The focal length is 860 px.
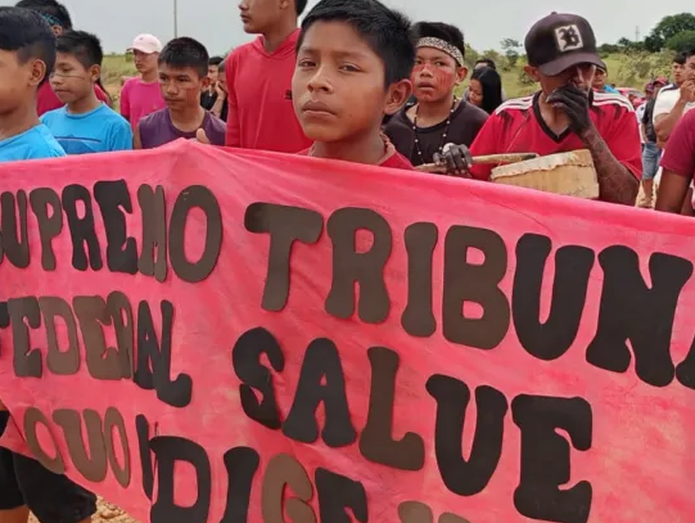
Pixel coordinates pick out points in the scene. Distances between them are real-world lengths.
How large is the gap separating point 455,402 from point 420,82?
264 centimetres

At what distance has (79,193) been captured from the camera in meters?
2.86

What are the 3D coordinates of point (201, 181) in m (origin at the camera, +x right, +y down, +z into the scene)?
(-0.42, -0.23, 2.50)

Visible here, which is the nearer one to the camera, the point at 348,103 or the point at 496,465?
the point at 496,465

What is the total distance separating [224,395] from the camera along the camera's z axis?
7.94 ft

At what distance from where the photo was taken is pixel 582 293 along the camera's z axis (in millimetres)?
1859

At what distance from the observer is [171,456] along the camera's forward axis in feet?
8.32

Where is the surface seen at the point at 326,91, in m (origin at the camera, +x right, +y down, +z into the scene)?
(-0.05, -0.45, 2.29)

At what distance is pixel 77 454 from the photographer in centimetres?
288

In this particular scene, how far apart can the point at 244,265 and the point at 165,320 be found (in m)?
0.36

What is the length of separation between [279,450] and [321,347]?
1.03ft

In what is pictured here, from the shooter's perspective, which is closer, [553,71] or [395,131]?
[553,71]

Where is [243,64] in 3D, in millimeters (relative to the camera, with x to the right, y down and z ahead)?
(-543, -1040, 4594)

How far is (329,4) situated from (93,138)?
2.81 meters

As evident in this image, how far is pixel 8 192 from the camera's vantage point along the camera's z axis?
10.0 ft

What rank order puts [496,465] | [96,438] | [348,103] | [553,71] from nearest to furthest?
[496,465]
[348,103]
[96,438]
[553,71]

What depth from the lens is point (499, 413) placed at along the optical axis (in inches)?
77.1

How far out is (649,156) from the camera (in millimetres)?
11202

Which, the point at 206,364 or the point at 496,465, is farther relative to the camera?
the point at 206,364

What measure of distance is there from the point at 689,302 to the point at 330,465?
0.99 meters

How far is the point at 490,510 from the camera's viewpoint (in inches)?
77.3

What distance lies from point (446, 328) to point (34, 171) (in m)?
1.66

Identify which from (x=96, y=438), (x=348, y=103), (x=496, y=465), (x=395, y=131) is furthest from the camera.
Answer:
(x=395, y=131)
